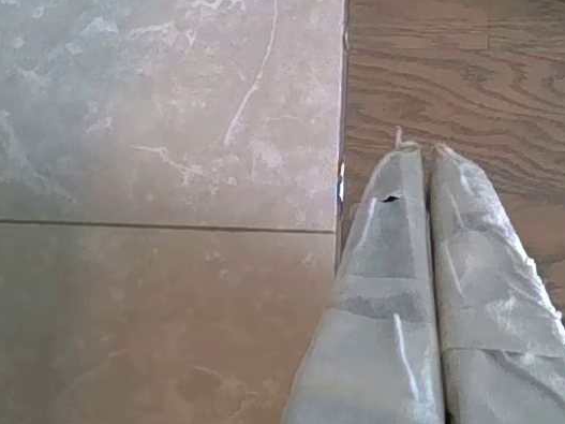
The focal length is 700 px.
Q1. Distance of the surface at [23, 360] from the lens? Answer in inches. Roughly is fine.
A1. Approximately 25 in

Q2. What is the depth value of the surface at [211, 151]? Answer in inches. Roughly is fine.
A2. Approximately 25 in

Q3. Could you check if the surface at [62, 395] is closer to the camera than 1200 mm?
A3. Yes

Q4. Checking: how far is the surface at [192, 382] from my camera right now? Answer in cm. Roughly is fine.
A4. Approximately 62 cm

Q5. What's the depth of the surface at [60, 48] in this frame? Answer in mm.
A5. Approximately 660 mm

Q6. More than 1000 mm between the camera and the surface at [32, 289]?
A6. No

